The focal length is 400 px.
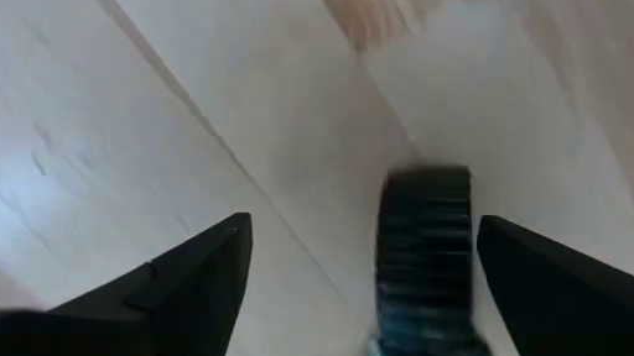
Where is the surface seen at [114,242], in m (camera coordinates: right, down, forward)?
(-0.066, 0.021, 0.133)

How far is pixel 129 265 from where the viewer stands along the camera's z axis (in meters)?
0.136

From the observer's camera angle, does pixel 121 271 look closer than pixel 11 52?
No

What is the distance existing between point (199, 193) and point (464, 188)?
0.251 feet

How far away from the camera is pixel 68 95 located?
114 millimetres

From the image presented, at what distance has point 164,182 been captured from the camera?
0.123 m

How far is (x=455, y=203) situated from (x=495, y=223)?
0.011m

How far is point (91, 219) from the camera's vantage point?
0.428 feet

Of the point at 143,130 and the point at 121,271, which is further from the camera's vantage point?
the point at 121,271

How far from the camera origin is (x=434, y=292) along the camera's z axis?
102mm

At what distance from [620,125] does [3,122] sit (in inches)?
6.83

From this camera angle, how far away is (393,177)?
4.52 inches

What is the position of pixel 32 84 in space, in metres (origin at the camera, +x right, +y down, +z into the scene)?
(-0.080, -0.026, 0.114)

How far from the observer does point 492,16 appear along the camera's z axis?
96 mm

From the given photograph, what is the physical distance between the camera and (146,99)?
0.370ft

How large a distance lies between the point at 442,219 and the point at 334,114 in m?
0.040

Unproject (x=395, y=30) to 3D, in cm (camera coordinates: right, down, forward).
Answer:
(2.0, -3.7, 9.9)

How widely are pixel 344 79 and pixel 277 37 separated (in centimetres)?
2.0

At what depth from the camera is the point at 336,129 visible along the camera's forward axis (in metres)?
0.111

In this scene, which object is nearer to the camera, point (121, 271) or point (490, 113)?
point (490, 113)

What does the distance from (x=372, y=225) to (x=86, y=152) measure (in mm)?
88
